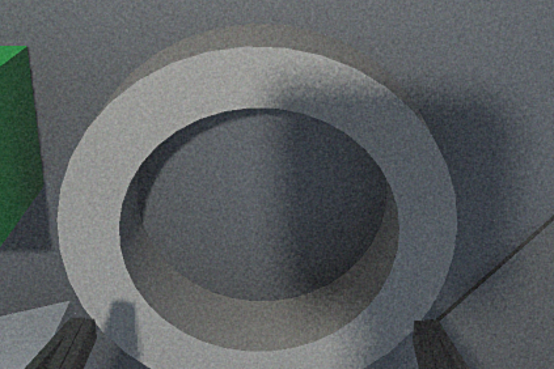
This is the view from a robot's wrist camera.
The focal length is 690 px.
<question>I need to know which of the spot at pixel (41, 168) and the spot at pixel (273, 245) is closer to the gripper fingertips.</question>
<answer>The spot at pixel (273, 245)</answer>
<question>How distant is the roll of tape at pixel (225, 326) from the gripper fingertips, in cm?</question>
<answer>~5 cm</answer>
